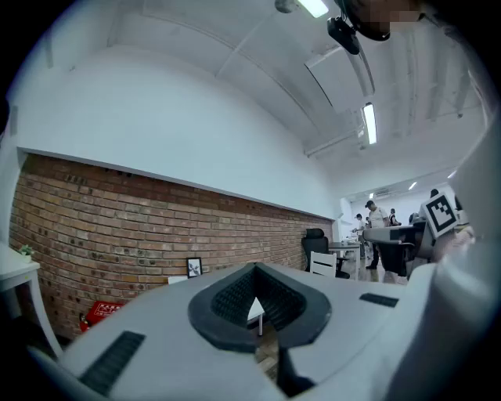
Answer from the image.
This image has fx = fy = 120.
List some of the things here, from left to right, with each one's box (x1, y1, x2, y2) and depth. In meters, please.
- framed plant picture: [186, 258, 203, 278]; 0.755 m
- black office chair: [301, 229, 350, 279]; 1.738 m
- white chair: [310, 251, 337, 278]; 1.321 m
- white table: [329, 241, 360, 281]; 1.941 m

